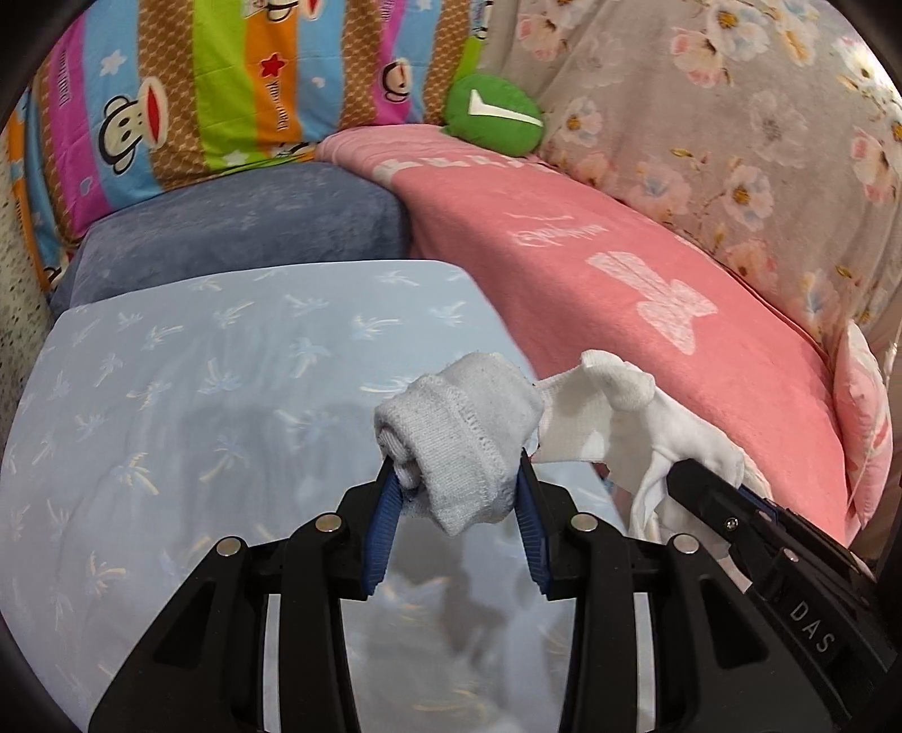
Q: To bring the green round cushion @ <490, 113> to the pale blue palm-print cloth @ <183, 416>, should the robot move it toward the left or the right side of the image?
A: Left
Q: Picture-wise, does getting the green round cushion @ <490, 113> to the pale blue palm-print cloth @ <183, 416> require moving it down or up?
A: Down
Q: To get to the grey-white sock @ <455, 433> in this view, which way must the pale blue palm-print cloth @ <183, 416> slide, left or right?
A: Right
